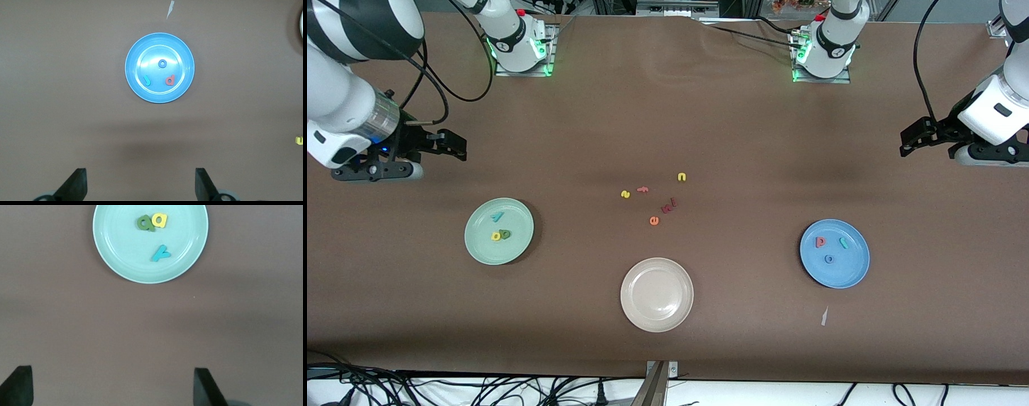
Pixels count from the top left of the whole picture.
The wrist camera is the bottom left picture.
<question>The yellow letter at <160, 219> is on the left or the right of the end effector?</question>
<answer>right</answer>
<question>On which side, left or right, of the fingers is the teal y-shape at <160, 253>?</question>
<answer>right</answer>
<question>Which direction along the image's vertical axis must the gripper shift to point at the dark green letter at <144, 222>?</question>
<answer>up</answer>
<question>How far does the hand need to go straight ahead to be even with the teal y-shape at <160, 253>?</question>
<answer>~339 millimeters</answer>
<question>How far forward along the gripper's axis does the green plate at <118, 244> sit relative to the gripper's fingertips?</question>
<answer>~340 millimeters</answer>
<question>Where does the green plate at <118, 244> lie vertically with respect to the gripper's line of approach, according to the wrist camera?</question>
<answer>up by 74 millimeters</answer>
